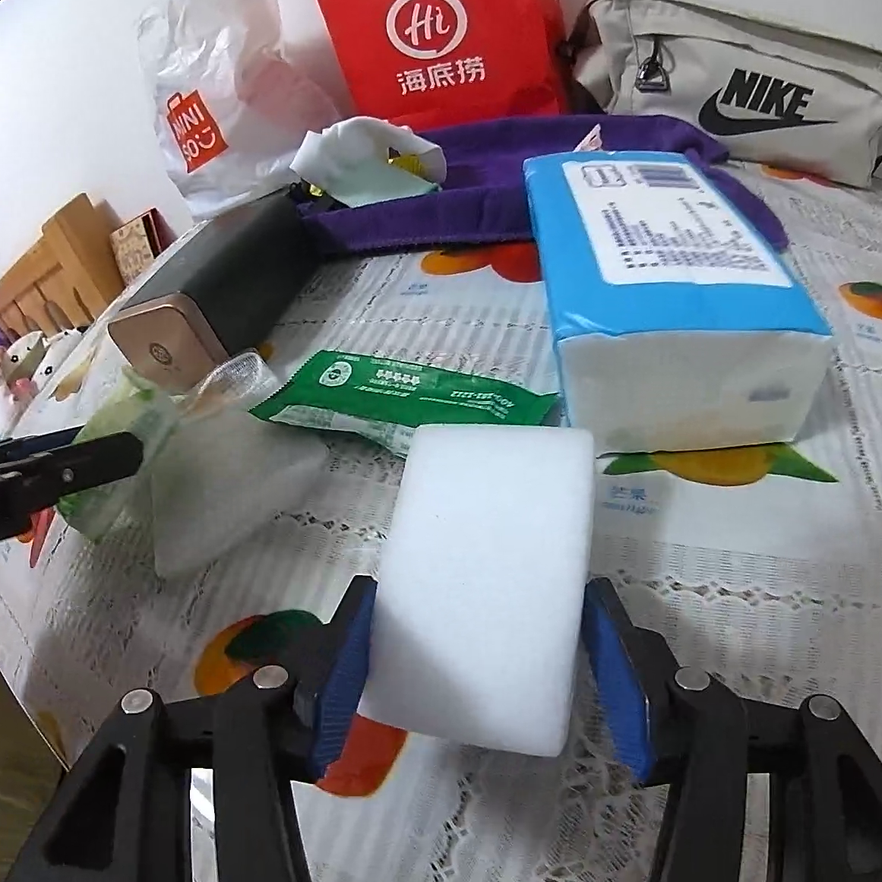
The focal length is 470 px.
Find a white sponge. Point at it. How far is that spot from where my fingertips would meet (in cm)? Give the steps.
Where the fingertips would meet: pixel (485, 596), depth ≈ 12.9 cm
White sponge: pixel (491, 583), depth ≈ 10.6 cm
Forward = object depth - fingertip depth = 10.6 - 12.9 = -2.3 cm
Right of the fingertips ≈ 0.1 cm
Down from the fingertips ≈ -1.0 cm
Straight-line distance = √(forward² + right² + down²) = √((-2.3)² + 0.1² + (-1.0)²) = 2.5 cm
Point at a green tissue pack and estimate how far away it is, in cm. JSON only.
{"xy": [124, 498], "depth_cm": 15.4}
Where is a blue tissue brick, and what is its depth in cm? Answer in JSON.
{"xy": [670, 279], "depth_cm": 12.2}
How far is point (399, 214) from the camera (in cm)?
25.0
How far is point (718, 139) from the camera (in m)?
0.31
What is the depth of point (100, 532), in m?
0.15
